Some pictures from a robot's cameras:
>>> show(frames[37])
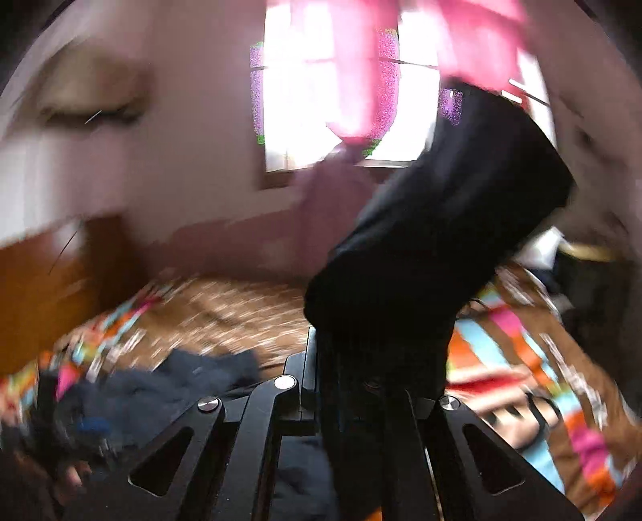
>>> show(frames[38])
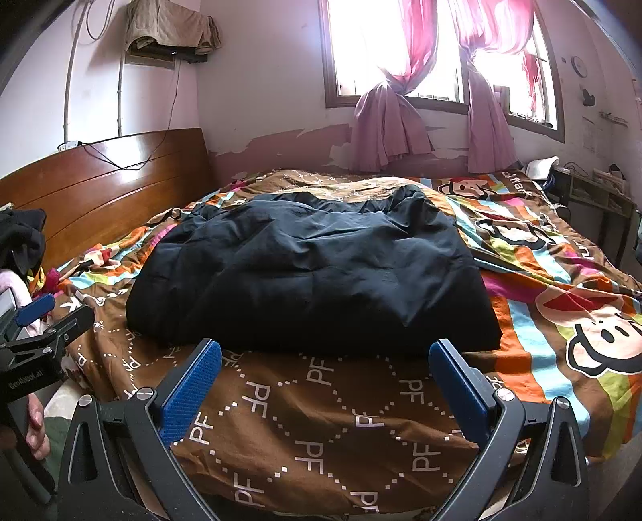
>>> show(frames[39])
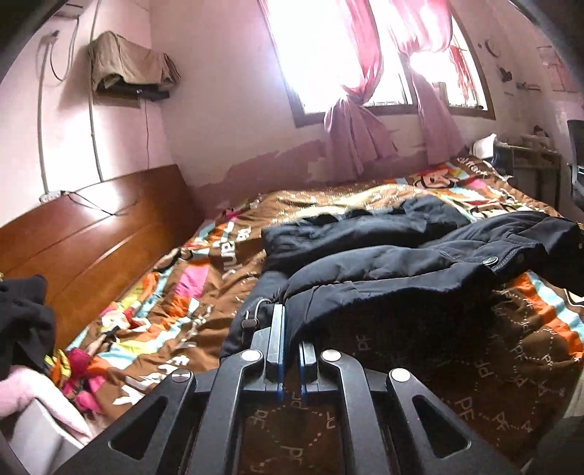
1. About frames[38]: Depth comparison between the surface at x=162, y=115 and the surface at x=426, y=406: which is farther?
surface at x=162, y=115
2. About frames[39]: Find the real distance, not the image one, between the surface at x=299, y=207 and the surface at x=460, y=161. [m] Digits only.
1.207
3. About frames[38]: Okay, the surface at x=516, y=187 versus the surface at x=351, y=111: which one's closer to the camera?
surface at x=516, y=187
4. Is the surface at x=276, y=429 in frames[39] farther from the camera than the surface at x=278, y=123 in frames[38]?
no
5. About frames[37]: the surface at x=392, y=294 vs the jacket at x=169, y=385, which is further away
jacket at x=169, y=385
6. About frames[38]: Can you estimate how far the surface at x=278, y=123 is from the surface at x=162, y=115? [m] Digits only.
0.778
